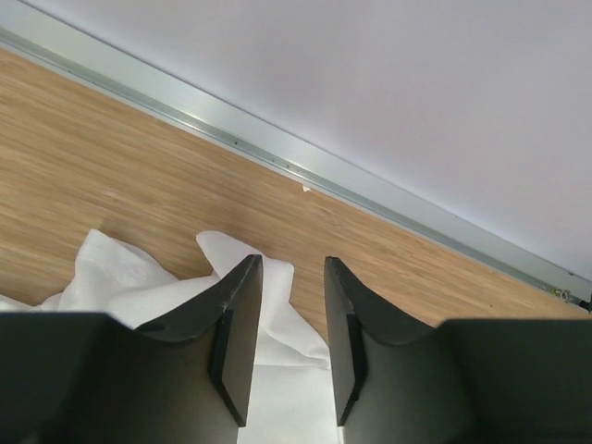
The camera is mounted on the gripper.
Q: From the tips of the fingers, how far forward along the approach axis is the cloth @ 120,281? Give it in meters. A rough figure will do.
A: 0.02
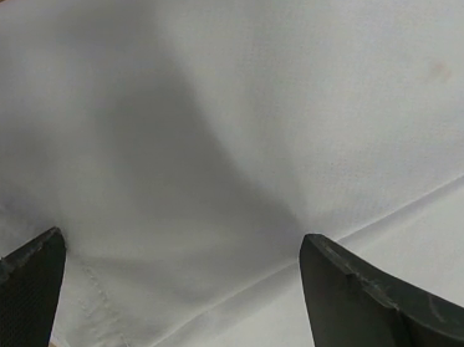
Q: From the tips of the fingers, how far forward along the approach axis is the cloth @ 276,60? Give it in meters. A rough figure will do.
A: 0.03
